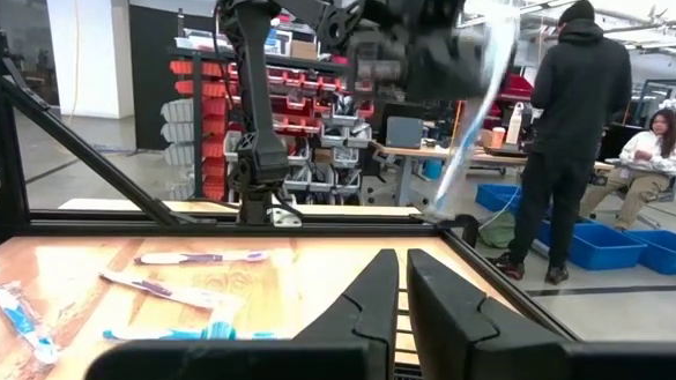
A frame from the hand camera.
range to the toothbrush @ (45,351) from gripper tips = 41 cm
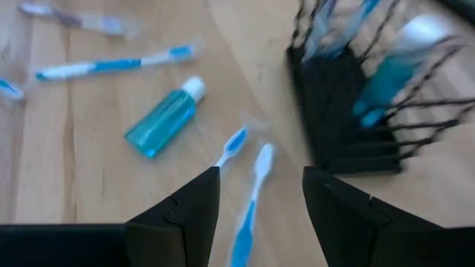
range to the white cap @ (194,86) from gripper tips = 15 cm
